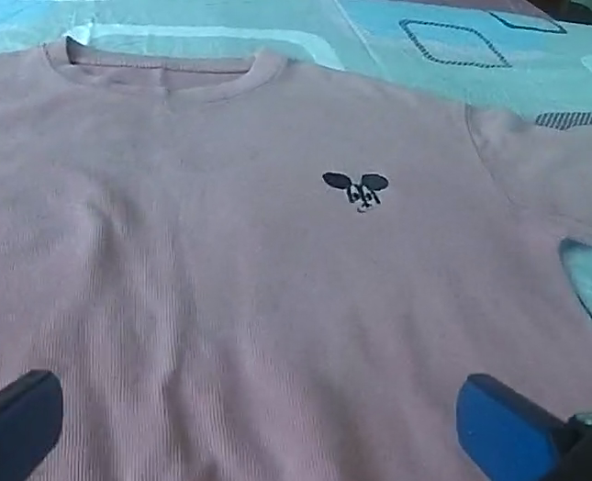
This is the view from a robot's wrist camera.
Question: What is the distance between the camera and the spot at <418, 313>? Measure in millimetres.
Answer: 366 mm

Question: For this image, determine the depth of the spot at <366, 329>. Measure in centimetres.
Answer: 35.1 cm

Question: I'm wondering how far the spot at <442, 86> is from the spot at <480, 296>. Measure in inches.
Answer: 11.2 in

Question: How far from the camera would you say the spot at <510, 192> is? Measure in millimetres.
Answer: 479 mm

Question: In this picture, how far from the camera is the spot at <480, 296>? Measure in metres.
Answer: 0.386 m

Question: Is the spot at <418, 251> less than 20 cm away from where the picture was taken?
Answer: no

